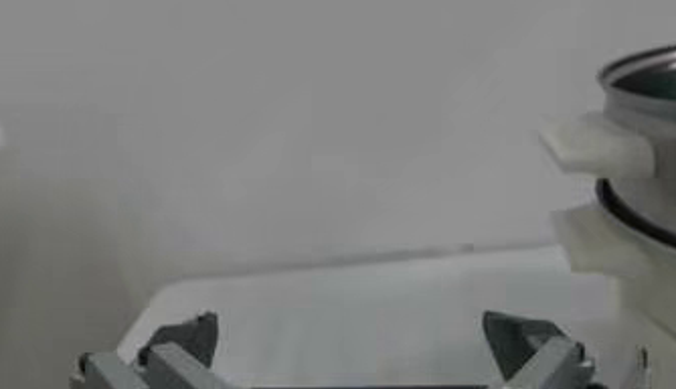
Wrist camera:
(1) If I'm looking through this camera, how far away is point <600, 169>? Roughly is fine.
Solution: 35 centimetres.
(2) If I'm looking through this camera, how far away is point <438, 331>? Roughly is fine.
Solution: 58 centimetres.
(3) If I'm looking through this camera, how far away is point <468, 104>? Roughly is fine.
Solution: 68 centimetres.
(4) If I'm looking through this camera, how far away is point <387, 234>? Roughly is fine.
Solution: 73 centimetres.
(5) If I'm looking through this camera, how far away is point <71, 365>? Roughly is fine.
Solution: 82 centimetres.
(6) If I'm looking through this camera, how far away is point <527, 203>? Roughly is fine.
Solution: 71 centimetres.
